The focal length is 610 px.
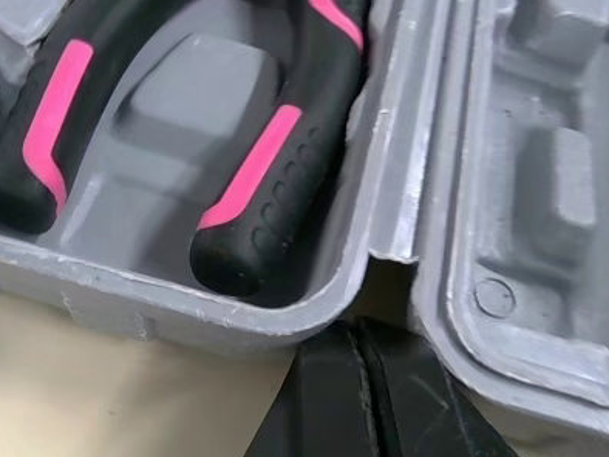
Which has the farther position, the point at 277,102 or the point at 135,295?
the point at 277,102

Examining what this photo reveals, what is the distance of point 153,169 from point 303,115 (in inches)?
1.08

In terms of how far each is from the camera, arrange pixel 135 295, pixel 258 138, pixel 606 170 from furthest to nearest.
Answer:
1. pixel 606 170
2. pixel 258 138
3. pixel 135 295

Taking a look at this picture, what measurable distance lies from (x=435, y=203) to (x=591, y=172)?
41mm

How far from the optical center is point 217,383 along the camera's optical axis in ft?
0.304

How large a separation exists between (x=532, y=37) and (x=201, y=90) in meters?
0.074

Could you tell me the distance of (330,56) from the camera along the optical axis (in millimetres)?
112

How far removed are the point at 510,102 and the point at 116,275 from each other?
0.089m

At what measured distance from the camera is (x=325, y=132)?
0.103m

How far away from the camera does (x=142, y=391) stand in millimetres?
91

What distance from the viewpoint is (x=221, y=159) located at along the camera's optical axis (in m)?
0.107

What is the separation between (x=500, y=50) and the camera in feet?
0.443

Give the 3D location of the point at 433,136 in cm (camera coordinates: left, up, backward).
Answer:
(-2.2, 1.5, -10.6)

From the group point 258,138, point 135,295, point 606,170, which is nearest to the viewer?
point 135,295

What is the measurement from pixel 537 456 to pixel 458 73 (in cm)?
6.9

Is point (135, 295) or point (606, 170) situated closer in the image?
point (135, 295)

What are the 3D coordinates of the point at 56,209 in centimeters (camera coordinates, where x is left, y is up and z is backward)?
(3.9, 0.3, -9.5)

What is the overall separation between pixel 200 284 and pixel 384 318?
0.029m

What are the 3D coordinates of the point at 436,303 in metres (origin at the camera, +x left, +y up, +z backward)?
(-0.018, -0.011, -0.085)

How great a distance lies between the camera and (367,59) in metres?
0.119

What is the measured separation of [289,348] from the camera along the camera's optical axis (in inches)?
3.34

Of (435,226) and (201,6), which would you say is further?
(201,6)

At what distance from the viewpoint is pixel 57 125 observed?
95 millimetres
